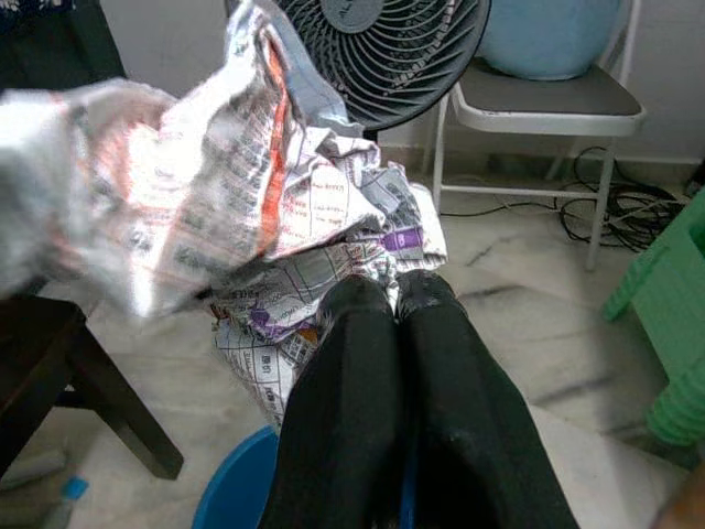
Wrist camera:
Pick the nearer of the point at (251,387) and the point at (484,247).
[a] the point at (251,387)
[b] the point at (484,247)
a
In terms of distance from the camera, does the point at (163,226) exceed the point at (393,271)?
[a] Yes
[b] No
b
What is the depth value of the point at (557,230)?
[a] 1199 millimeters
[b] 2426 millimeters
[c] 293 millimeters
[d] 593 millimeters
a
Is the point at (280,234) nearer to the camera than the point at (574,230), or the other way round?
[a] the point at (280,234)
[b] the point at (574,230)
a
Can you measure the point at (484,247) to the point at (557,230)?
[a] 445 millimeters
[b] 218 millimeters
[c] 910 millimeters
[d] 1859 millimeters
b
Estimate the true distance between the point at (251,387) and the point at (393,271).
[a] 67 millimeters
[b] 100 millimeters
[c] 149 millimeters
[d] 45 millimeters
d
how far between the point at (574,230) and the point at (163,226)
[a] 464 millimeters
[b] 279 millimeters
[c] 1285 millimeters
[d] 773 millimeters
c
